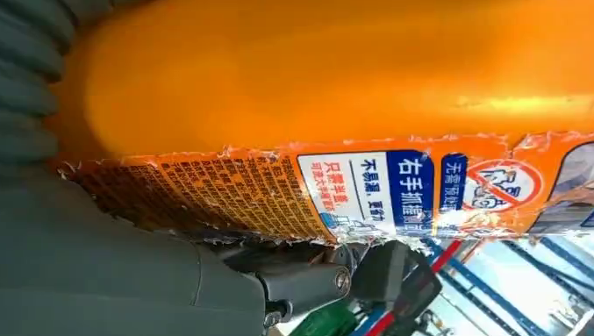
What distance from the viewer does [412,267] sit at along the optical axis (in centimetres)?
193.8

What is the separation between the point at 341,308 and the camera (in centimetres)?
231.4

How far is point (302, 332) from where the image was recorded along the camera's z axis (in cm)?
227.3

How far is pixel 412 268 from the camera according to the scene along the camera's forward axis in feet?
6.344

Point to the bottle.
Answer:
(382, 75)
